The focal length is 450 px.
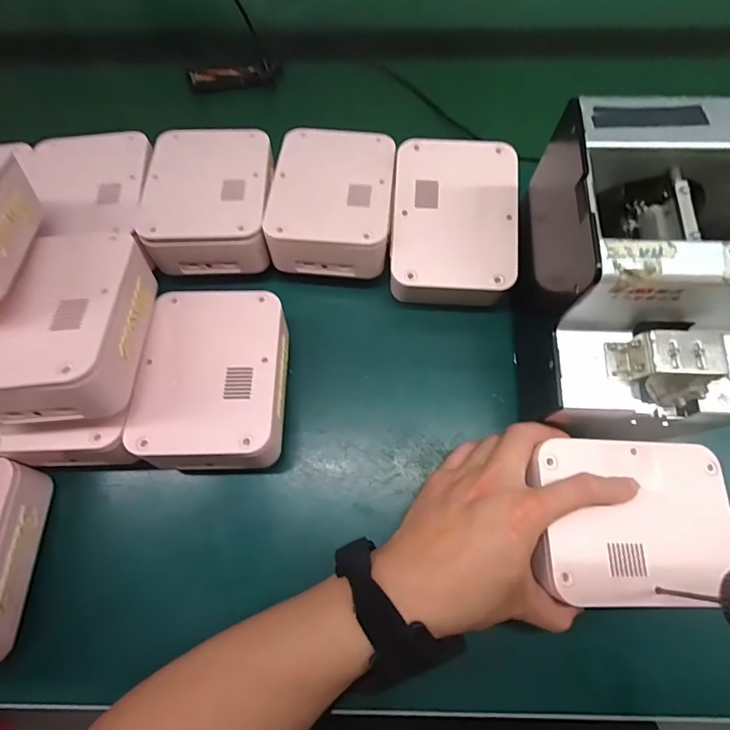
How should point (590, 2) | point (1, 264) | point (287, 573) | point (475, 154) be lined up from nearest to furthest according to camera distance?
point (1, 264) → point (287, 573) → point (475, 154) → point (590, 2)

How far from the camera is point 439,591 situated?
24.0 centimetres

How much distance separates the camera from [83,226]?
1.101 feet

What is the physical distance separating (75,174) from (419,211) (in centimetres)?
28.5

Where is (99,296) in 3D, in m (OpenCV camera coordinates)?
(-0.166, -0.043, 0.280)

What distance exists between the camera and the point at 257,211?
353 millimetres

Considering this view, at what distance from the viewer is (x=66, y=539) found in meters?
0.331

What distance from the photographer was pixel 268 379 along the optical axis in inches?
12.28

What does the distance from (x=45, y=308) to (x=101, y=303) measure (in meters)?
0.032

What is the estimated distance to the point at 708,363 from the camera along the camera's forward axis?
261mm

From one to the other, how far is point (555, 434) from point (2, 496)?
374mm

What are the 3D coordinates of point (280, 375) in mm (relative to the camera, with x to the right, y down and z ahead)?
(-62, 7, 329)

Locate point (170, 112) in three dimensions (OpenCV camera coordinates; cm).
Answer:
(-29.2, -37.9, 67.2)

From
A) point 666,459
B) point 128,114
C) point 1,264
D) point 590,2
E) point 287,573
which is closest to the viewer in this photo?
point 1,264

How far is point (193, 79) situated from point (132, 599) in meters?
0.504

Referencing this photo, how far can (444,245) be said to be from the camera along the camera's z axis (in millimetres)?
354

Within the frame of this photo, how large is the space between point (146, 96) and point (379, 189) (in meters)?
0.501

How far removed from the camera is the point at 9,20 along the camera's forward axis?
58.8cm

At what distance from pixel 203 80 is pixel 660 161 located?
449mm

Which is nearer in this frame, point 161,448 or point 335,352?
point 161,448

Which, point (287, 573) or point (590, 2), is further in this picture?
point (590, 2)

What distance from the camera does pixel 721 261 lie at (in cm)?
23.2

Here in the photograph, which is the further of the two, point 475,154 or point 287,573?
point 475,154
